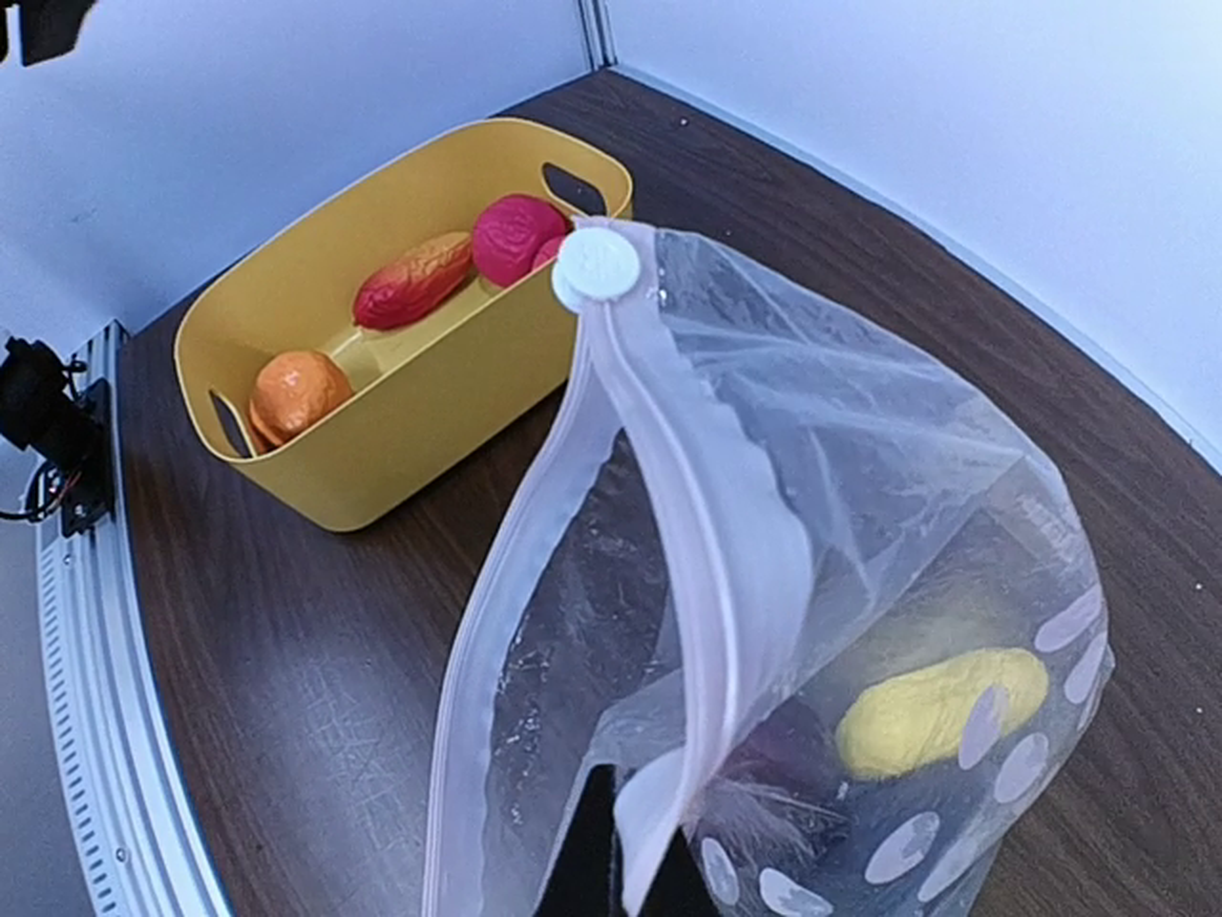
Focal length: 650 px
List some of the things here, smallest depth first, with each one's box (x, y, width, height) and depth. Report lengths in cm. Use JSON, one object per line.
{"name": "yellow plastic basket", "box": [176, 118, 456, 413], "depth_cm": 34.9}
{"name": "orange fruit", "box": [248, 352, 105, 95], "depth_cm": 40.6}
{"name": "pink round vegetable", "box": [474, 195, 93, 92], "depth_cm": 45.3}
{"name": "red sweet potato", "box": [353, 231, 119, 100], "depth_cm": 47.7}

